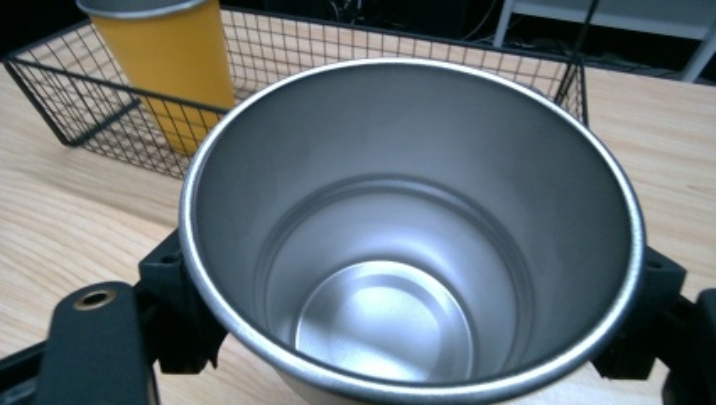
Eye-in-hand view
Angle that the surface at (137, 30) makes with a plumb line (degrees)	7
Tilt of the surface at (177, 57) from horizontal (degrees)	80
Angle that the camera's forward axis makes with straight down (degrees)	43
